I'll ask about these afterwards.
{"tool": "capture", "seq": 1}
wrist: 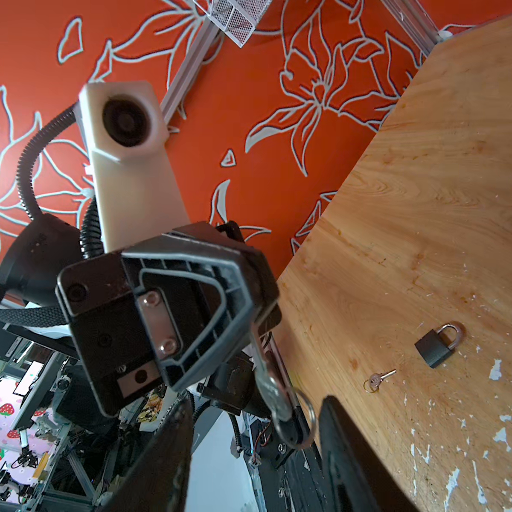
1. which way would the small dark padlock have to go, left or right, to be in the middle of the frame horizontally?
left
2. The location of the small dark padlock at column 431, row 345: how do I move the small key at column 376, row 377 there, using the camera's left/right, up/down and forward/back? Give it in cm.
right: 4 centimeters; up: 6 centimeters; back: 5 centimeters
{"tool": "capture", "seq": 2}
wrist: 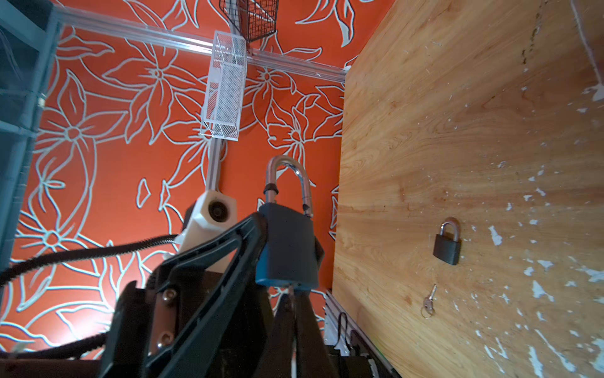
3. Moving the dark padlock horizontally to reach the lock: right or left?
left
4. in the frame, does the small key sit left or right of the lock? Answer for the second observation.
right
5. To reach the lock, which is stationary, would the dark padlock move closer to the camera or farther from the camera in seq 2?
closer
